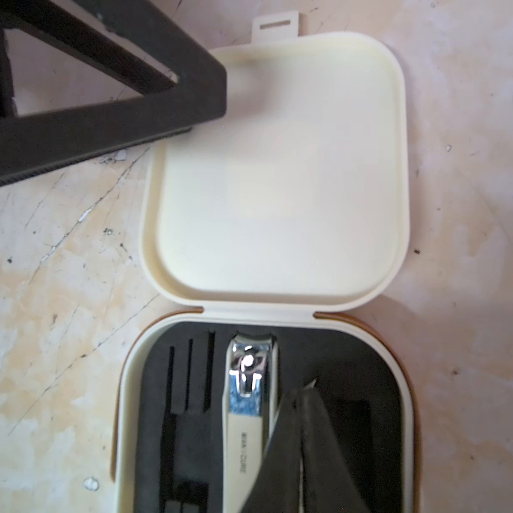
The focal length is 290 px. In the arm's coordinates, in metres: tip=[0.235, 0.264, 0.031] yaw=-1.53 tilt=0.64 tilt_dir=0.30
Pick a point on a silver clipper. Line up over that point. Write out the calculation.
Silver clipper: pixel (249, 400)
Where the gripper would land: (308, 395)
Gap right in the picture ≈ -0.019 m
Gap up in the picture ≈ 0.003 m
Picture right, in the arm's axes = (cos(yaw), sin(yaw)) = (cos(-1.53), sin(-1.53)) = (0.041, -0.999)
Picture up, in the arm's axes = (-sin(yaw), cos(yaw)) = (0.999, 0.041)
Move = gap right × picture right + gap up × picture up = -0.019 × (0.041, -0.999) + 0.003 × (0.999, 0.041) = (0.002, 0.019) m
Goal = tip + move = (0.235, 0.264) + (0.002, 0.019) = (0.237, 0.283) m
Length of the move = √(0.002² + 0.019²) = 0.019 m
Already lined up (within 0.02 m)? 0.019 < 0.02, so yes
